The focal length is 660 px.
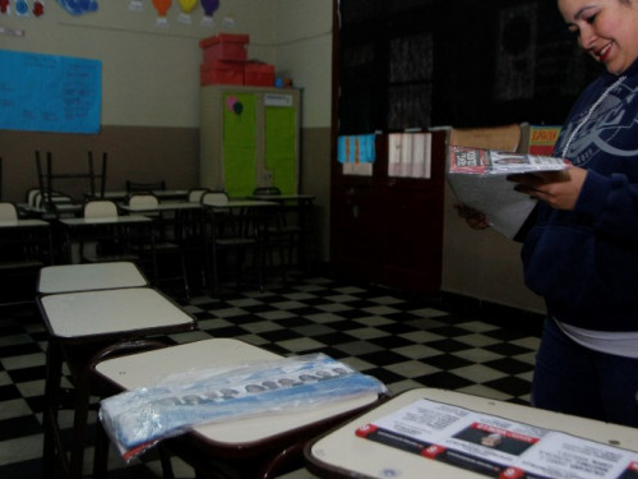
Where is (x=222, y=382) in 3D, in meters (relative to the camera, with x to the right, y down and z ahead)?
(-0.18, 0.27, 1.28)

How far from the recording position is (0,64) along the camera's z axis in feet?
20.5

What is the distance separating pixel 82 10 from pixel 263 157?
2.22 metres

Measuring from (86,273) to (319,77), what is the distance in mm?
4714

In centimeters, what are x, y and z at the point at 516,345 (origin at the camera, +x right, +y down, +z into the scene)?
(128, 69, 419)

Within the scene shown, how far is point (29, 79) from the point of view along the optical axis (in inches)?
251

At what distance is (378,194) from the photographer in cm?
596

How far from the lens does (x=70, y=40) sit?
655 cm

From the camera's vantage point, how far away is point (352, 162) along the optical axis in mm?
6263

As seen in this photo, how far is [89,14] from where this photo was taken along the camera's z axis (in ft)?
21.7

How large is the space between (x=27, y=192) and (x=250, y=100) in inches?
90.8

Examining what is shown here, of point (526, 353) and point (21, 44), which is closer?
point (526, 353)

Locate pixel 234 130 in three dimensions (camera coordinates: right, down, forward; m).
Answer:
(-0.86, -1.10, 6.77)

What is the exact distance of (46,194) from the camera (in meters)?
6.30

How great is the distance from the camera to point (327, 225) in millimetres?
6864

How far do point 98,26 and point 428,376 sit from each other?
5041 mm

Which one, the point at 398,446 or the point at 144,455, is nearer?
the point at 398,446

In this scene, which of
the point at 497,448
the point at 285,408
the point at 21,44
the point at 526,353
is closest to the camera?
the point at 497,448

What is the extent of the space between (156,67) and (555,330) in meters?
6.45

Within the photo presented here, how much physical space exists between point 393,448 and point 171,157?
257 inches

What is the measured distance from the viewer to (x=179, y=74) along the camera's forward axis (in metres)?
7.12

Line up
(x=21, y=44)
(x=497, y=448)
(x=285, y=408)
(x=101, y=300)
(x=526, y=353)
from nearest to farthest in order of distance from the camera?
(x=497, y=448) → (x=285, y=408) → (x=101, y=300) → (x=526, y=353) → (x=21, y=44)

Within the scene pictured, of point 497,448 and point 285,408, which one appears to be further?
point 285,408
